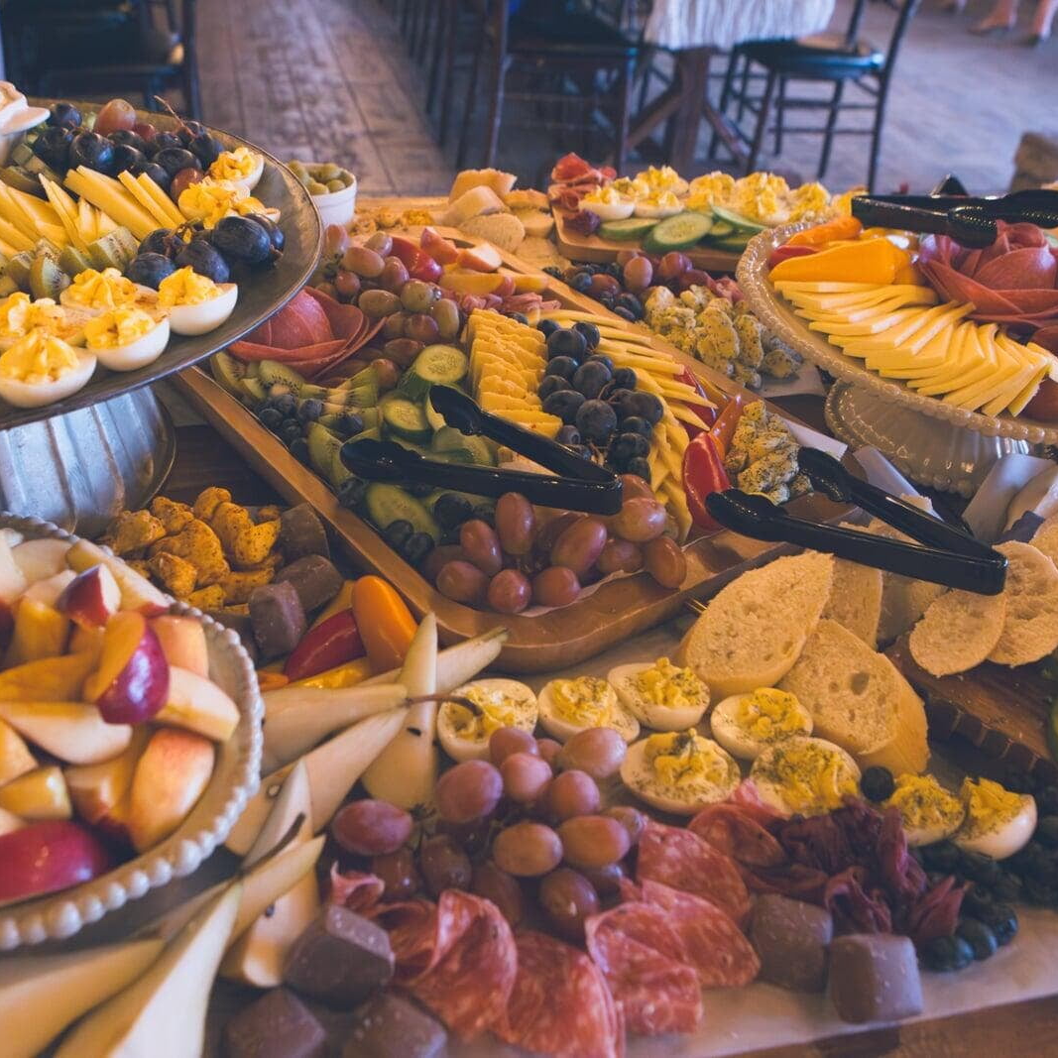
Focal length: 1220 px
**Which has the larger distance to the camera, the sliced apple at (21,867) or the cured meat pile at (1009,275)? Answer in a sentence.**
Seen from the camera, of the sliced apple at (21,867) and the cured meat pile at (1009,275) the further one is the cured meat pile.

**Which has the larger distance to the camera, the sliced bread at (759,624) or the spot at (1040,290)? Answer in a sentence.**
Seen from the camera, of the sliced bread at (759,624) and the spot at (1040,290) the further one is the spot at (1040,290).

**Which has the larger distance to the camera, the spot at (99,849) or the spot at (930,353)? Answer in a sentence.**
Seen from the camera, of the spot at (99,849) and the spot at (930,353) the further one is the spot at (930,353).

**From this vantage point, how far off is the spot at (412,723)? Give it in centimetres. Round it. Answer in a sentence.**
The camera is separated from the spot at (412,723) by 58 centimeters.

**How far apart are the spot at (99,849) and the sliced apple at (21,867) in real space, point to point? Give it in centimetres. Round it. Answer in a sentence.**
The spot at (99,849) and the sliced apple at (21,867) sit about 3 centimeters from each other.

